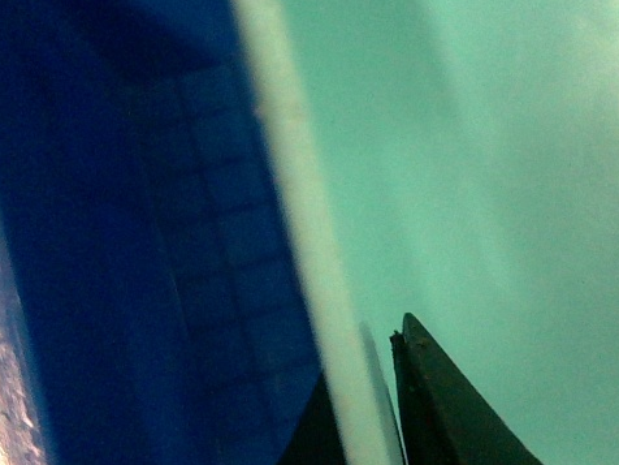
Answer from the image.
distance camera to the surface at (131,128):
31.6 cm.
lens-to-surface at (226,318) distance:
28.9 cm.
direct distance the surface at (480,400)–the surface at (466,405):
0.2 cm.
viewer distance to the surface at (466,405):
7.5 cm.
the surface at (155,166) range from camera:
29.9 cm.
